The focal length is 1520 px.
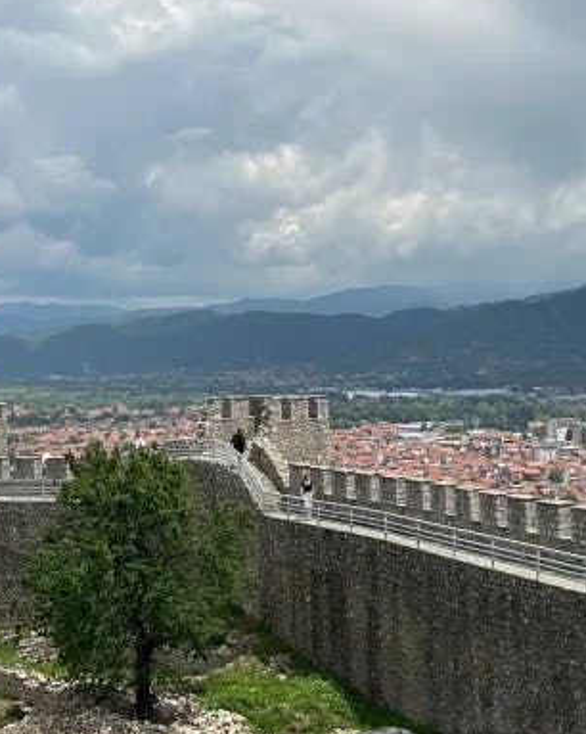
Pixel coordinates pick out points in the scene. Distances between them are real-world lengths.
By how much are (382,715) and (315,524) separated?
4667mm

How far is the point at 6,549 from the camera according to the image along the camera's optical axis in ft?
111

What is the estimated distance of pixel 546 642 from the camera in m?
19.4

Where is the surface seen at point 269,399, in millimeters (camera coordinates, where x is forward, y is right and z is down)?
(36662, -582, 781)

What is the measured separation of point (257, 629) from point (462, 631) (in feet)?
29.7

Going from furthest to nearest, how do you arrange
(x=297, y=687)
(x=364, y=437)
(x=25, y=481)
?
(x=364, y=437), (x=25, y=481), (x=297, y=687)

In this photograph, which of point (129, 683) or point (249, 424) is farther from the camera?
point (249, 424)

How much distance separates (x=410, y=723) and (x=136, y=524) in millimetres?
5372

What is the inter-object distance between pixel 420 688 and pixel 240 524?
5.24 m

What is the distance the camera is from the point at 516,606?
794 inches

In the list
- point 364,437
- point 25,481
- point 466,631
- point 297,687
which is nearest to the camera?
point 466,631

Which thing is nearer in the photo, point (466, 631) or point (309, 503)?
point (466, 631)

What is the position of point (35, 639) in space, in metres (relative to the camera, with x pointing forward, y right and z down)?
(30.59, -5.13, 5.40)

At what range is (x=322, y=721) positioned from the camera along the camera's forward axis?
79.4 feet

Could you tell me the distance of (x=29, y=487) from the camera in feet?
116

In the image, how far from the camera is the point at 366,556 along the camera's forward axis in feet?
83.6

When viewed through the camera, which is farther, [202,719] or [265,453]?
[265,453]

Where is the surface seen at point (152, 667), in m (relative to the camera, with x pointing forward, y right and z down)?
(25.33, -2.32, 4.92)

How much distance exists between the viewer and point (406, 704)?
2378 centimetres

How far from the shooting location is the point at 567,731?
1889 cm

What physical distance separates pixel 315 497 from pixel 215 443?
6.64 m

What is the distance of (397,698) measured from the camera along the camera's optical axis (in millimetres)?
24152

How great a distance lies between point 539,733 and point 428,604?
12.1ft
